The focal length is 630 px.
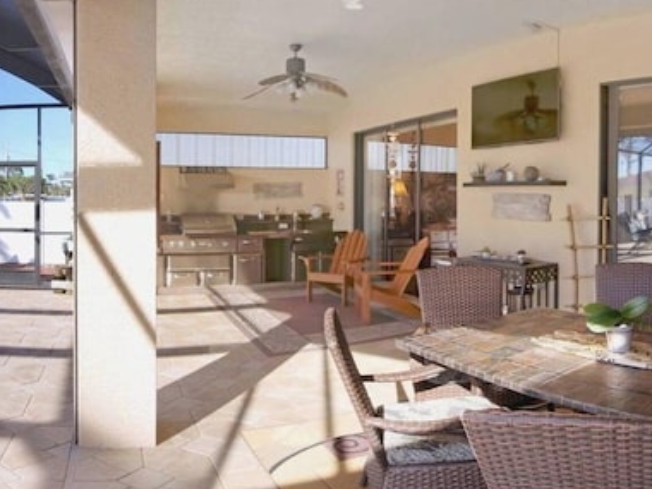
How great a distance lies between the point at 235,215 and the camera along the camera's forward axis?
32.6 feet

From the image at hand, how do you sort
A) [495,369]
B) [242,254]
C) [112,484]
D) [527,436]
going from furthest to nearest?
[242,254] → [112,484] → [495,369] → [527,436]

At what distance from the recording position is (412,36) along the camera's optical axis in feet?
18.2

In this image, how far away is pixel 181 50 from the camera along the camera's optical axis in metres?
6.31

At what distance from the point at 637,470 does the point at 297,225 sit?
28.9 feet

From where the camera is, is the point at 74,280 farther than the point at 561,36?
No

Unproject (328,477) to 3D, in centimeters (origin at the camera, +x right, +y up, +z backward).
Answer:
(2, -104, -290)

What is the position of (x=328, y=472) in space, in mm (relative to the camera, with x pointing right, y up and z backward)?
(23, -1033, -2947)

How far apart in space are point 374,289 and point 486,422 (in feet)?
16.8

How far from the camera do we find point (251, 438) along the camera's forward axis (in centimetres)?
338

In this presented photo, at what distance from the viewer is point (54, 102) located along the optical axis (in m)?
7.91

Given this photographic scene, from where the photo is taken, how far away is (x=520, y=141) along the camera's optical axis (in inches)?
217

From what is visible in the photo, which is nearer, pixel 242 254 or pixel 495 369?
pixel 495 369

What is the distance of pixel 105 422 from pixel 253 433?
72 cm

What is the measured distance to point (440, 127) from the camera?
722 centimetres

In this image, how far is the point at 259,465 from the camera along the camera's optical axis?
305cm

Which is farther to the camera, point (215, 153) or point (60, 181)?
point (215, 153)

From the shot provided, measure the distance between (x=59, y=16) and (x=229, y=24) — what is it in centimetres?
212

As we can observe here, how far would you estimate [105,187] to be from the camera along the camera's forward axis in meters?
3.22

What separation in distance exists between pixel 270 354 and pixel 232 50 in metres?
3.05

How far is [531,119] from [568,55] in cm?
63

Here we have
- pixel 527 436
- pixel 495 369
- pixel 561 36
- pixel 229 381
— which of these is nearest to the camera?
pixel 527 436

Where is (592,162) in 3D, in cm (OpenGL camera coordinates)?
(226, 69, -504)
